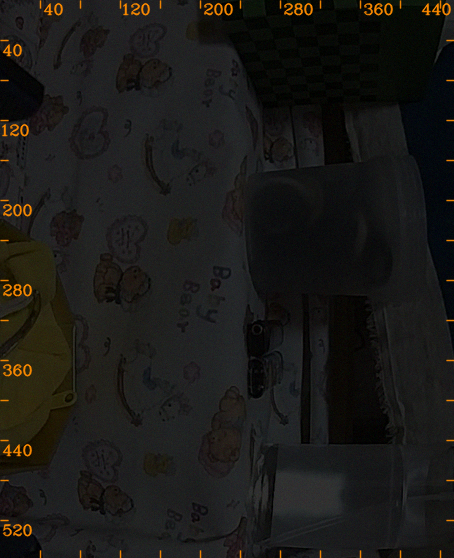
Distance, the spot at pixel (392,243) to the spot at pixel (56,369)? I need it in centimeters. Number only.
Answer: 20.5
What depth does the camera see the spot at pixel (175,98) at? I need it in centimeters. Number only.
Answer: 27.9
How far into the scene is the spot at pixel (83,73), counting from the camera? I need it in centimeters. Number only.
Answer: 29.5
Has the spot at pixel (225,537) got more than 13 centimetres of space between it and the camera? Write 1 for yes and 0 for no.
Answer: 1
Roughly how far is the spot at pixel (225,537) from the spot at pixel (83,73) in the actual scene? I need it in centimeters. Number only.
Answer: 30.3
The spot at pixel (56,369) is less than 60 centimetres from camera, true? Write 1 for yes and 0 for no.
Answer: 1
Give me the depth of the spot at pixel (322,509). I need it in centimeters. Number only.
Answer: 27.9
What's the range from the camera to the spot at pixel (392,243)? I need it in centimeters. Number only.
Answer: 26.2
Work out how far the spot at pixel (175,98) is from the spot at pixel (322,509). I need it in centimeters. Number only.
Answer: 27.3
